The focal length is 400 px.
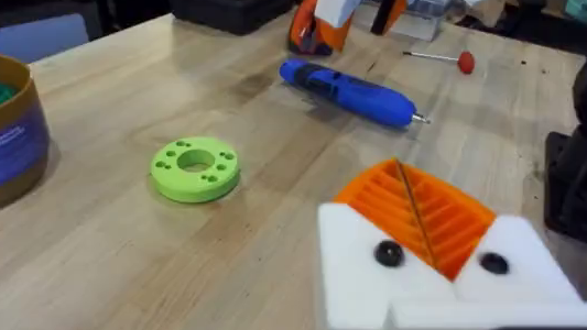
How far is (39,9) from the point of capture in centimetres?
250.9

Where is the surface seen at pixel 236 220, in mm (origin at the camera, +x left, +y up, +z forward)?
(54, -53, 381)

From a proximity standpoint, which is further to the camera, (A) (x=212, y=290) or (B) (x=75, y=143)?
(B) (x=75, y=143)

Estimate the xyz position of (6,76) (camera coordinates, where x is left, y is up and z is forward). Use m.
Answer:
(0.285, 0.088, 0.400)

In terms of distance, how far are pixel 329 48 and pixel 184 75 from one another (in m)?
0.255

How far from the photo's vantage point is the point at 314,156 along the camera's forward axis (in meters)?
0.469

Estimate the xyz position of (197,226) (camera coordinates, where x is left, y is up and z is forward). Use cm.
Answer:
(8.8, -5.6, 37.3)

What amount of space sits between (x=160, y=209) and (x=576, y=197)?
427 millimetres

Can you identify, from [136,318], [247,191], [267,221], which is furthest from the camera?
[247,191]

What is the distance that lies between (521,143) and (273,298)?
406mm

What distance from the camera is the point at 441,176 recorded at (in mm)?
460

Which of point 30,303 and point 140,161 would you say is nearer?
point 30,303

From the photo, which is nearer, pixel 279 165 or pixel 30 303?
pixel 30 303

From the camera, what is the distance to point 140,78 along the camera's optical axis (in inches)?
22.90

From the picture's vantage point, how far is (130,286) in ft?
1.044

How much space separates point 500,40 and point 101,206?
0.827 m

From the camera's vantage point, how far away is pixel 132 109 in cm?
51.7

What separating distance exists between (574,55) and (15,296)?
3.221 ft

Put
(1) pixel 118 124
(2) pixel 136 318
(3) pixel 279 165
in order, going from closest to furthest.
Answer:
(2) pixel 136 318 → (3) pixel 279 165 → (1) pixel 118 124

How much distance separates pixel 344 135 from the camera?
1.673ft

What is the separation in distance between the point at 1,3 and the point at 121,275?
2959mm

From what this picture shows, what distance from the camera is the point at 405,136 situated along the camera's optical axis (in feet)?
1.704

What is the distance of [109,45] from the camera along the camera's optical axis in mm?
658
